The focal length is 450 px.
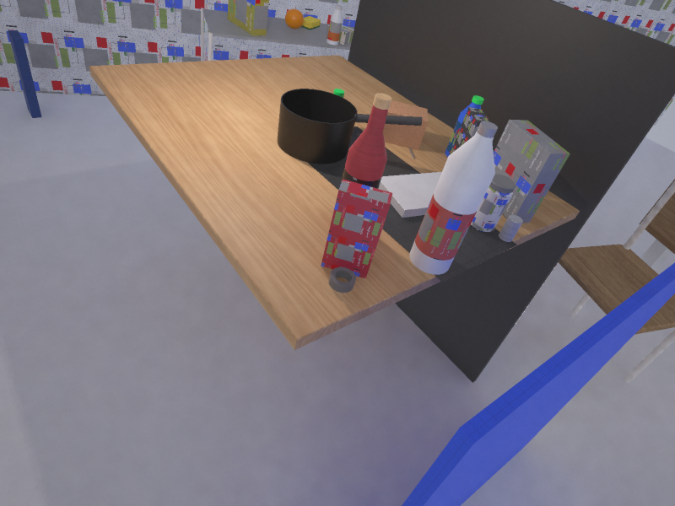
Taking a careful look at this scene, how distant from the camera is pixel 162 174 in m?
2.520

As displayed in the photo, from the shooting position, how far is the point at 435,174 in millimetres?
1207

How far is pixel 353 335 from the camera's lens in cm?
193.2

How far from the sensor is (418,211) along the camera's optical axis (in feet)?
3.523

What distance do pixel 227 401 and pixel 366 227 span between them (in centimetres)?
106.6

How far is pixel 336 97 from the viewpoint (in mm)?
1245

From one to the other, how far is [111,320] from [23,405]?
15.78 inches

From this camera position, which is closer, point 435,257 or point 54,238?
point 435,257

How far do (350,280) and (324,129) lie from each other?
445mm

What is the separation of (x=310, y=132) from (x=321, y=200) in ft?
0.608

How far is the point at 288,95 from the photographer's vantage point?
1203mm

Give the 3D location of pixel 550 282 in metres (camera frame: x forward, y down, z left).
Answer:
(2.480, 0.159, -1.162)

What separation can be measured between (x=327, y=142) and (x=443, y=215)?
1.382 ft

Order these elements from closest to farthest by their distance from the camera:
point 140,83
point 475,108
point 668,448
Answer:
point 475,108 < point 140,83 < point 668,448

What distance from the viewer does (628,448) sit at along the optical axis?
5.826ft

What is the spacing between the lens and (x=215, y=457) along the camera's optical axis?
1447 millimetres

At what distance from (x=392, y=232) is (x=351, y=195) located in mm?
267

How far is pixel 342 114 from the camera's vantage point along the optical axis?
1255mm

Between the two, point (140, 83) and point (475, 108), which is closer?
point (475, 108)

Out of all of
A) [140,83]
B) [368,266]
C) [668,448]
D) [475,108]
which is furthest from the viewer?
[668,448]

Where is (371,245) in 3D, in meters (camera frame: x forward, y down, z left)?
(0.831, -0.013, -0.062)

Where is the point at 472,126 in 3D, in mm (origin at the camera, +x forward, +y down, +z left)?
(1190, -330, -354)

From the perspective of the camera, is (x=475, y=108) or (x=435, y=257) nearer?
(x=435, y=257)
